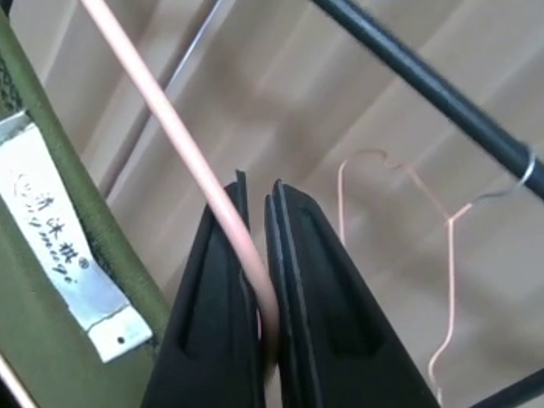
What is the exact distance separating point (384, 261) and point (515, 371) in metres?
0.254

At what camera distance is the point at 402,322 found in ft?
2.611

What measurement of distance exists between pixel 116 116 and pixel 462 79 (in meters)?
0.512

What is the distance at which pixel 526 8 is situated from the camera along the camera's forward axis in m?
0.552

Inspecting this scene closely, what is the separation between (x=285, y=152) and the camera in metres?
0.731

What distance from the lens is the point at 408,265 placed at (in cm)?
74.7

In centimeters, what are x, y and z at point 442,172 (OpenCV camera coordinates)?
(21.8, -4.0, 67.0)

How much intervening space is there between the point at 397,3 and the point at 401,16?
1.4 centimetres

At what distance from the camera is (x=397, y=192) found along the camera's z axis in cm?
70.3

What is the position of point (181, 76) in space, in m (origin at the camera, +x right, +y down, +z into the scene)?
(-0.132, -0.186, 0.732)

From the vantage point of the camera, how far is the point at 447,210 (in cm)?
69.1

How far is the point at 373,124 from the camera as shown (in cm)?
67.0

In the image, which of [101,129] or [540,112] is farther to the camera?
[101,129]

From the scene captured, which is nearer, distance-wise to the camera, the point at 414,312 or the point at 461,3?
the point at 461,3

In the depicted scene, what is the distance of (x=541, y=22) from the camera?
1.813ft

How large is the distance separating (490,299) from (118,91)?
2.085 ft

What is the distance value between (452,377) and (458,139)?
0.395m

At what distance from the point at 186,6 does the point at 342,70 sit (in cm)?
22.8

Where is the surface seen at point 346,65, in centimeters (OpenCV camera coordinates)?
(9.3, -17.2, 64.5)

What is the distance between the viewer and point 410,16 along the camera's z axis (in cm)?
59.5
